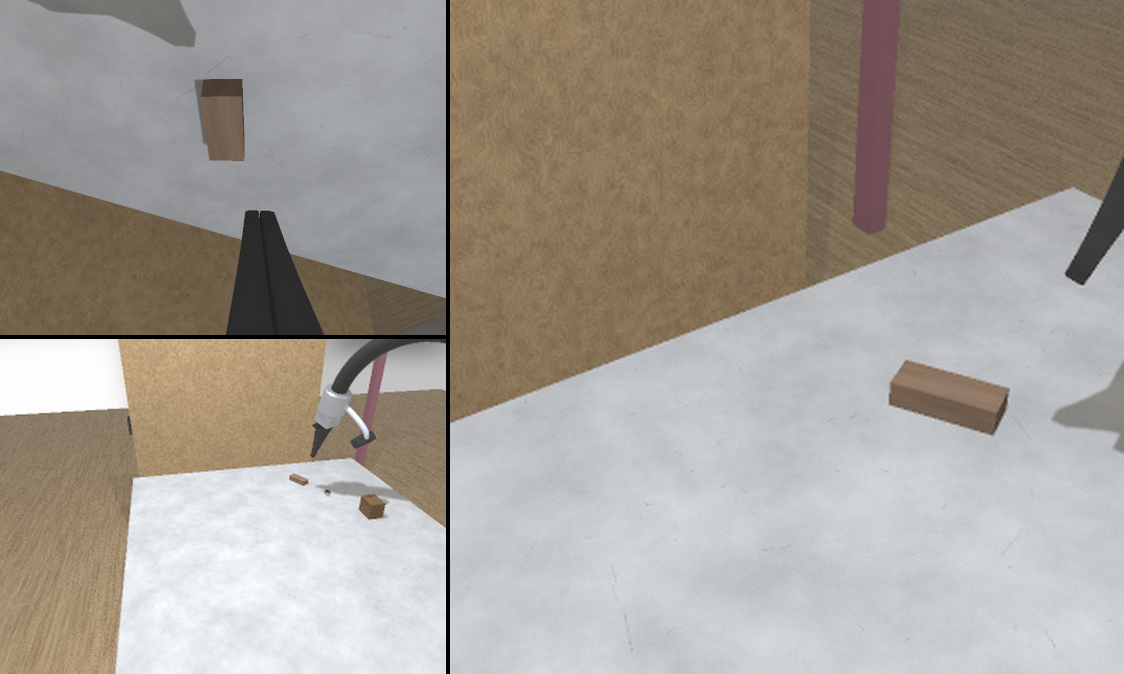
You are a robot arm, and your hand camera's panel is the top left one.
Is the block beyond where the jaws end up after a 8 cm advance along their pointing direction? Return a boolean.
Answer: true
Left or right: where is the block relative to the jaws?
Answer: left
